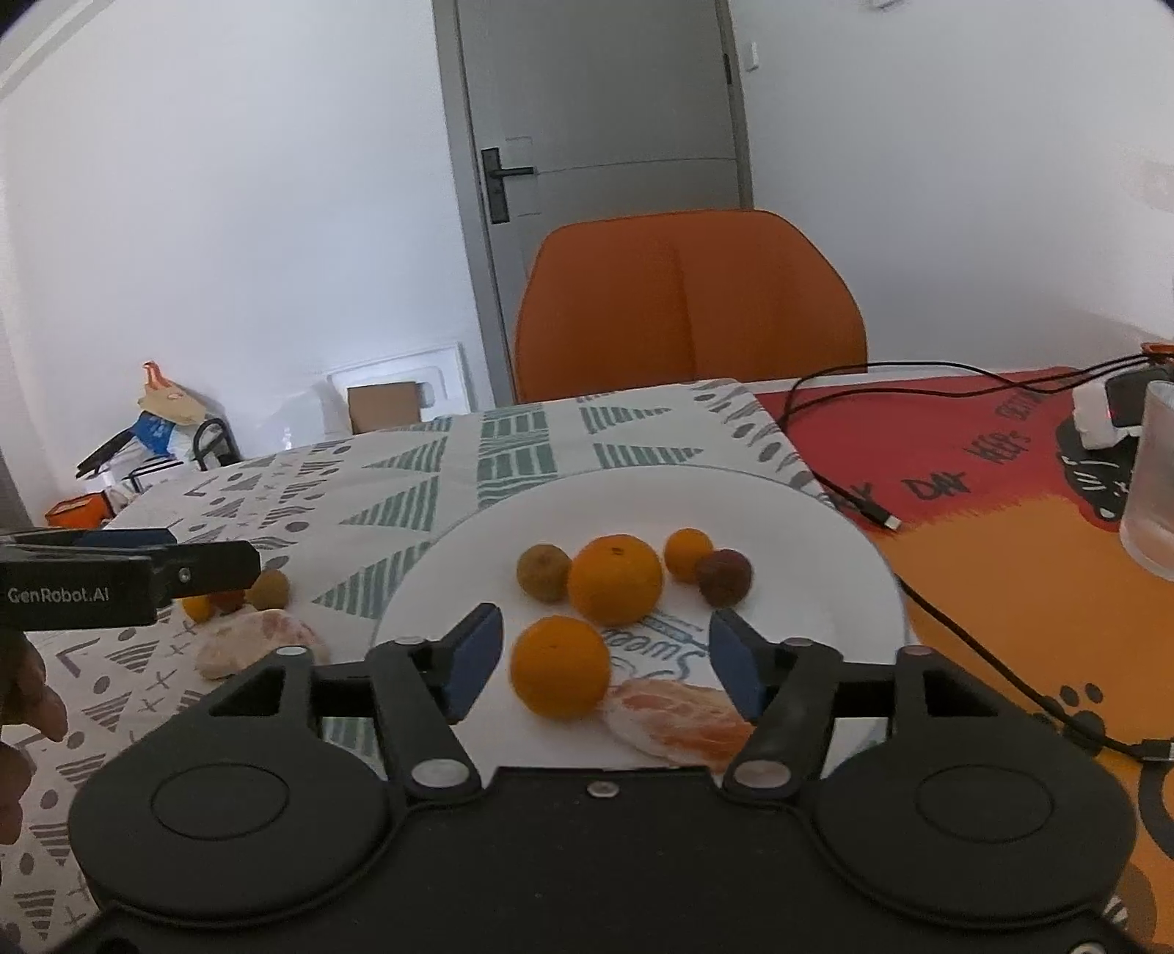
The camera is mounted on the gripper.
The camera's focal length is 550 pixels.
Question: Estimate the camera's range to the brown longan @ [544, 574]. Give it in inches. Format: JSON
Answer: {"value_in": 9.6}

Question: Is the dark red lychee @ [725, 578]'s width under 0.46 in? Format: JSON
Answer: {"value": false}

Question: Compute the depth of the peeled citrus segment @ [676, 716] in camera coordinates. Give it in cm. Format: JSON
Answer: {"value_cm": 16.7}

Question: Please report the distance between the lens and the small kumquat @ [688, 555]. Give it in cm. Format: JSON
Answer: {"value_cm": 24.4}

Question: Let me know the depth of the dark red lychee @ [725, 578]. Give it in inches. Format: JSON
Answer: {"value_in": 8.9}

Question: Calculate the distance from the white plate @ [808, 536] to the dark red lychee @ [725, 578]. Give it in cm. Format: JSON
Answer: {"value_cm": 4.3}

